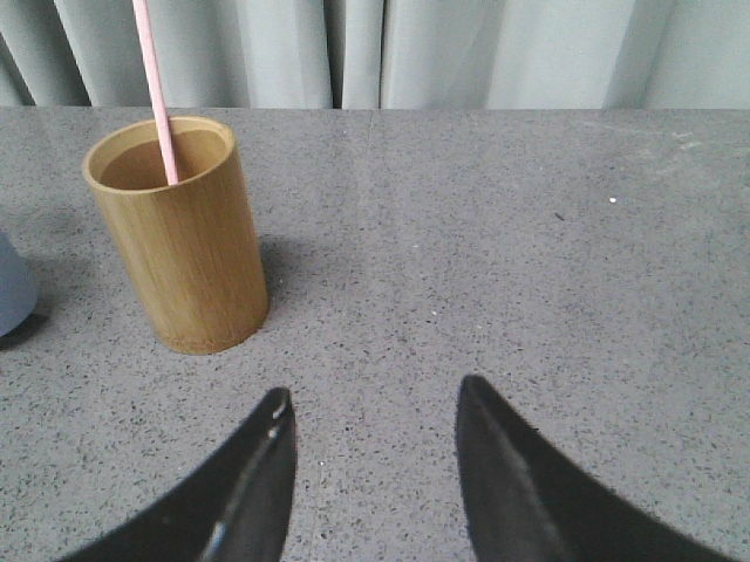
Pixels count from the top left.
Physically, the tan bamboo holder is about 14.7cm in length.
The tan bamboo holder is roughly 7.6cm across.
From the viewpoint of this photo, the pale pink chopstick is 31.7cm away.
The tan bamboo holder lies at roughly 30.8cm from the camera.
